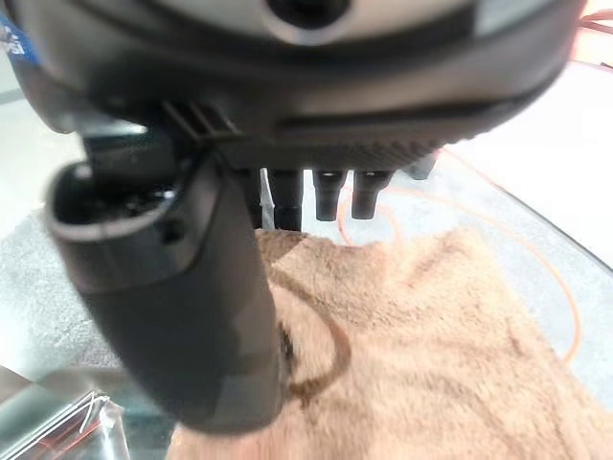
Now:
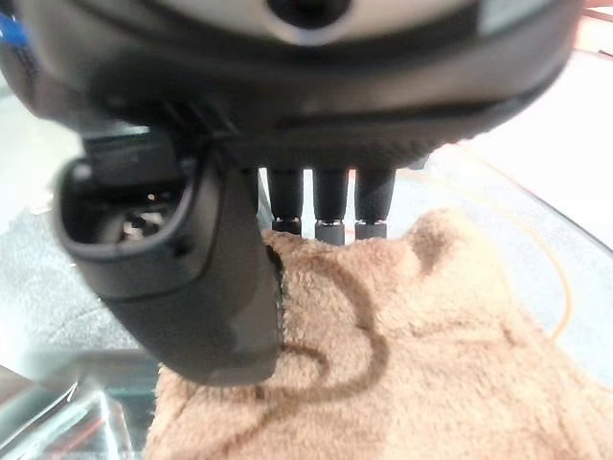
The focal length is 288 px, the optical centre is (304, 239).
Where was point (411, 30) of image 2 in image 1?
on the gripper
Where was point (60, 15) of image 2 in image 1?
on the gripper
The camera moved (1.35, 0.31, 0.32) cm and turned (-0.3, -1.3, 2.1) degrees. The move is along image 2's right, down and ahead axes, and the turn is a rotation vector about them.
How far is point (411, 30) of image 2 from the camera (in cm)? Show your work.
Match in image 1: it moves with the camera, so can't triangulate
Depth: about 4.0 cm
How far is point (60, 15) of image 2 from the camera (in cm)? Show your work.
Match in image 1: it moves with the camera, so can't triangulate
Depth: about 3.9 cm
